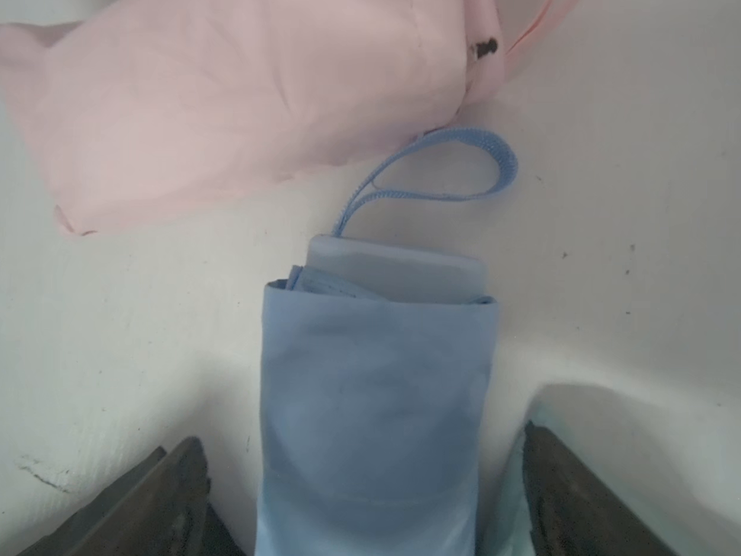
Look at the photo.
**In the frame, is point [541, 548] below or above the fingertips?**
below

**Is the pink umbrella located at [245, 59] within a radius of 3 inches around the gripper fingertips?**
no

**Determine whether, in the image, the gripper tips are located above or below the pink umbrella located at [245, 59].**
below

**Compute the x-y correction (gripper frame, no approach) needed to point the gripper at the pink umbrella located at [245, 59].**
left: 1.0 inches and up: 3.0 inches

